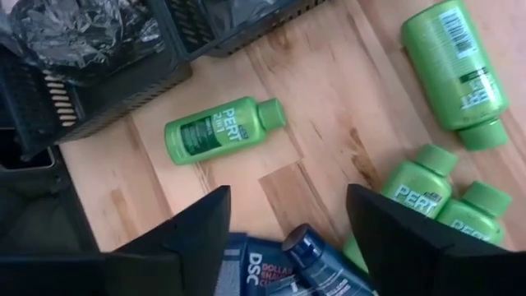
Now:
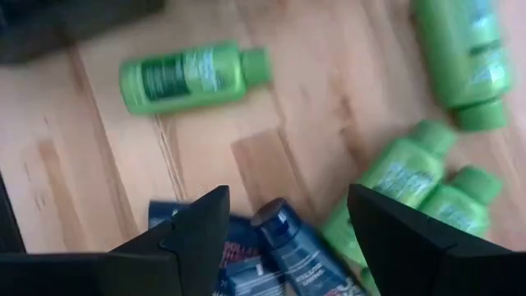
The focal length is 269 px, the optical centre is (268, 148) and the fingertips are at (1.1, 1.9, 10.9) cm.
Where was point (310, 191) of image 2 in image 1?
[332, 215]
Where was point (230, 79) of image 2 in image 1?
[251, 128]
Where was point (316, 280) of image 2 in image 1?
[344, 294]
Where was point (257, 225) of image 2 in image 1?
[288, 249]
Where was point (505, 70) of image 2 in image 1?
[499, 91]
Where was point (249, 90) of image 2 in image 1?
[268, 133]
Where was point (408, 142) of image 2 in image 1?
[414, 165]
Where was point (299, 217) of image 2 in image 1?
[323, 239]
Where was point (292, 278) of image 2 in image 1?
[324, 293]
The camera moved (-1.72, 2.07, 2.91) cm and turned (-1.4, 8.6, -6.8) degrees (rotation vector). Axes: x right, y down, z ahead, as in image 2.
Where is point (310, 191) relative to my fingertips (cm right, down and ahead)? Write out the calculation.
Same point in image 1: (332, 215)
Lens distortion: small
Without the rotation = (332, 215) rotated by (1.4, -8.6, 6.8) degrees = (283, 211)
Parallax in x = 283 - 310 = -27 px
Pixels from centre = 283 - 268 = 15 px
Depth = (focal length * move right - pixels from centre * move ahead) / parallax = (269 * (-1.72) - 15 * 2.91) / (-27) = (-462.68 - 43.65) / (-27) = -506.33 / (-27) = 18.8 cm
Right of the camera = (x - centre x) * depth / focal length = (310 - 268) * 18.8 / 269 = 2.9 cm
Down from the camera = (y - centre y) * depth / focal length = (191 - 148) * 18.8 / 269 = 3.0 cm
From the fingertips = (right, down, depth) - fingertips = (2.9, 3.0, 18.8) - (1.1, 1.9, 10.9) = (1.8, 1.1, 7.9) cm
Between the fingers? no
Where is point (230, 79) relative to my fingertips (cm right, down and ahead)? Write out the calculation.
Same point in image 1: (251, 128)
Lens distortion: small
Without the rotation = (251, 128) rotated by (1.4, -8.6, 6.8) degrees = (213, 117)
Parallax in y = 117 - 79 = 38 px
Pixels from centre = 117 - 148 = -31 px
Depth = (focal length * move down - pixels from centre * move ahead) / parallax = (269 * 2.07 - (-31) * 2.91) / 38 = (556.83 - (-90.21)) / 38 = 647.04 / 38 = 17.0 cm
Right of the camera = (x - centre x) * depth / focal length = (230 - 268) * 17.0 / 269 = -2.4 cm
Down from the camera = (y - centre y) * depth / focal length = (79 - 148) * 17.0 / 269 = -4.4 cm
From the fingertips = (right, down, depth) - fingertips = (-2.4, -4.4, 17.0) - (1.1, 1.9, 10.9) = (-3.5, -6.3, 6.1) cm
Between the fingers? no
